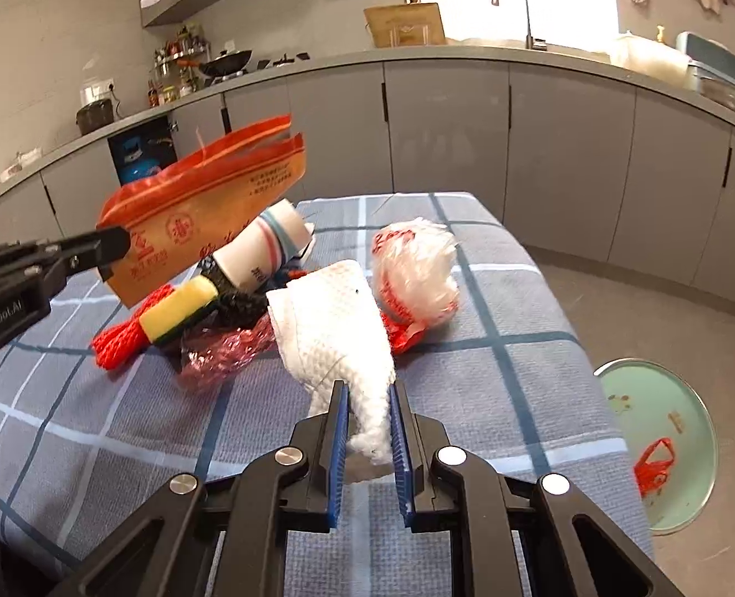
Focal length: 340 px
* **camera range to the white-red plastic bag at (x=414, y=276):** 24 centimeters.
* **the white paper towel at (x=336, y=332) vs the paper cup at (x=264, y=254) closest:** The white paper towel.
* **which farther the spot at pixel (x=541, y=169) or the spot at pixel (x=228, y=217):** The spot at pixel (x=541, y=169).
* **sensor-to-spot at pixel (x=344, y=570) distance:** 13 centimeters.
* **dist the spot at pixel (x=238, y=26) to the paper cup at (x=264, y=254):** 222 centimeters.
* **the yellow sponge at (x=178, y=304) depth value:** 25 centimeters.
* **camera range gap the spot at pixel (x=310, y=110) over the spot at pixel (x=208, y=304):** 94 centimeters.
* **the checked tablecloth at (x=503, y=304) distance from lens:** 29 centimeters.
